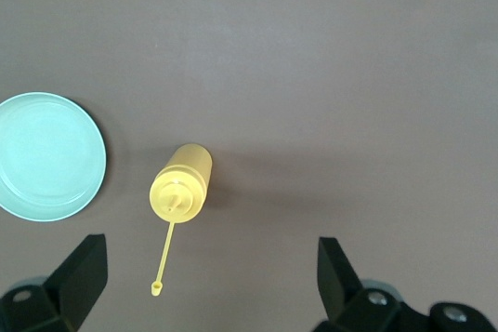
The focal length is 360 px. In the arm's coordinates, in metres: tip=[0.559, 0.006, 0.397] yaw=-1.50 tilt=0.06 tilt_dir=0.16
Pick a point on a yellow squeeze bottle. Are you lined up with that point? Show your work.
Yellow squeeze bottle: at (179, 187)
Where the gripper would land: (231, 140)
Offset right in the picture: about -0.053 m
Offset up in the picture: about -0.029 m
Picture right, in the arm's axes = (cos(yaw), sin(yaw)) = (cos(-1.50), sin(-1.50)) = (0.071, -0.997)
Picture up, in the arm's axes = (-sin(yaw), cos(yaw)) = (0.997, 0.071)
Move = offset right * picture right + offset up * picture up = -0.053 * (0.071, -0.997) + (-0.029) * (0.997, 0.071) = (-0.033, 0.051) m
Goal = tip + move = (0.559, 0.006) + (-0.033, 0.051) = (0.526, 0.057) m
Length of the move = sqrt((-0.033)^2 + 0.051^2) = 0.061 m
Lined up (within 0.02 m)? 0.061 >= 0.02, so no
